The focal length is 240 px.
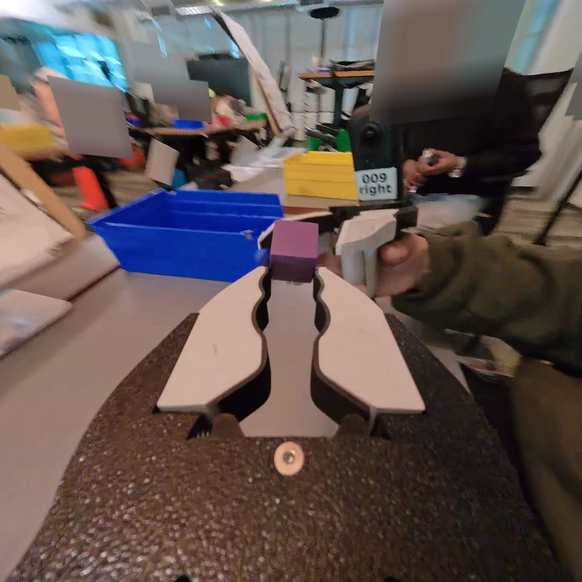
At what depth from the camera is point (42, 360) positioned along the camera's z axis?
12.24 inches

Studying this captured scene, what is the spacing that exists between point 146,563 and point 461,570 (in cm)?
4.8

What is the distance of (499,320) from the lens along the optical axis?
11.31 inches

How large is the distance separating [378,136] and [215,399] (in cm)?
24.4

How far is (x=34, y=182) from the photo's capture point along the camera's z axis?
34.0cm

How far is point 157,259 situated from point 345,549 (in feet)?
1.57

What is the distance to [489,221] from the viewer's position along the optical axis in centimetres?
112.7

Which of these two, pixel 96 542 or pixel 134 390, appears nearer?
pixel 96 542

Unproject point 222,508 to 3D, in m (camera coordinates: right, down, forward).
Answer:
(-0.012, 0.038, 0.043)

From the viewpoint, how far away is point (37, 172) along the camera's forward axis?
1430mm

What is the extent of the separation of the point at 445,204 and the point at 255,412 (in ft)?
3.64

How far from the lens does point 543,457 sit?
0.694 feet

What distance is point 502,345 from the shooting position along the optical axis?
0.70 m

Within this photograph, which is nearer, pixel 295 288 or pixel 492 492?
pixel 492 492

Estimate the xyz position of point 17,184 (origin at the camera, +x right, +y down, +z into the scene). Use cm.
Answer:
(-36.2, -14.2, 32.3)

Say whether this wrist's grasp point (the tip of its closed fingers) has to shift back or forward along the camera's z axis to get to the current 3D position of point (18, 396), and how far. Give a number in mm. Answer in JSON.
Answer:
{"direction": "forward", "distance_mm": 129}

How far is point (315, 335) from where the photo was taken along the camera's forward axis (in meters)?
0.34

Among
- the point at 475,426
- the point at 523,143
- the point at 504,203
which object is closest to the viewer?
the point at 475,426

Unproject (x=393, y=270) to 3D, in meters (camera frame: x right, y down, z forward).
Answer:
(0.101, -0.020, 0.239)

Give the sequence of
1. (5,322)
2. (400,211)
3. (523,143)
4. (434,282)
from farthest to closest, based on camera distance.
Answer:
(523,143)
(5,322)
(434,282)
(400,211)

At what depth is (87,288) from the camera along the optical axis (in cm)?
43.4

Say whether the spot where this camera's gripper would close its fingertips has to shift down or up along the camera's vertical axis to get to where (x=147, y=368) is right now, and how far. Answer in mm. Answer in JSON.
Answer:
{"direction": "down", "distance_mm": 33}

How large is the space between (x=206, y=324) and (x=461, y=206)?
1.21 metres

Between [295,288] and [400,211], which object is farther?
[295,288]

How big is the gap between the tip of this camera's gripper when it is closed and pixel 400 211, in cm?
10.3

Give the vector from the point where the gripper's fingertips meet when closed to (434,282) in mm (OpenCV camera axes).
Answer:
(158, 1, 125)

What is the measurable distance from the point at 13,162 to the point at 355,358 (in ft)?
1.66
